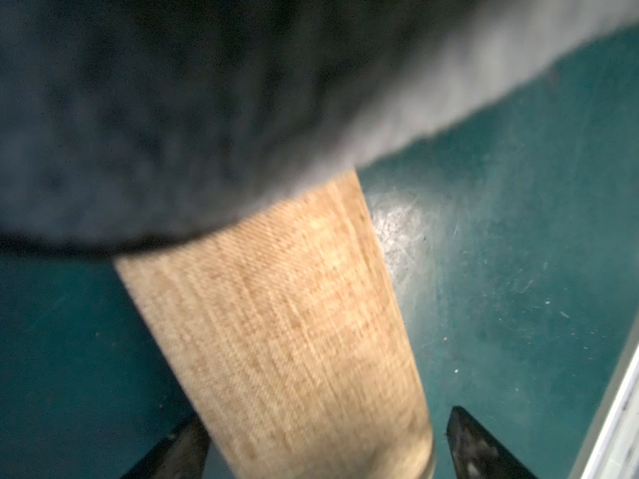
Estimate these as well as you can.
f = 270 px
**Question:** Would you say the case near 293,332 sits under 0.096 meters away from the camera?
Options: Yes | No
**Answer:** Yes

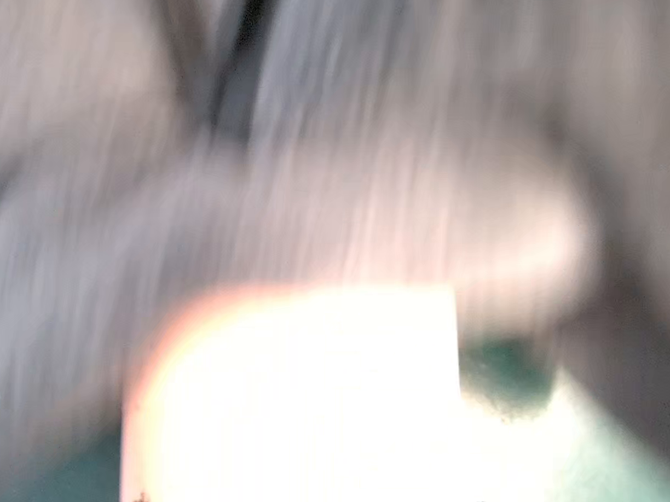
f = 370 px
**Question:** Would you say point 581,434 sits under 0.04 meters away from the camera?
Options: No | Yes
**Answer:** No

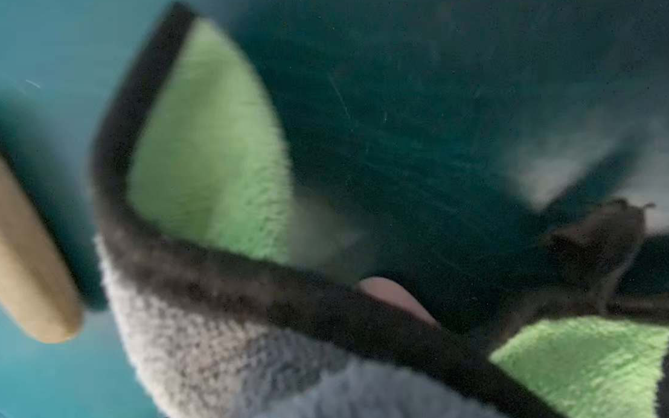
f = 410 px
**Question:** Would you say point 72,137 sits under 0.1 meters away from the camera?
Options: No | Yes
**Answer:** No

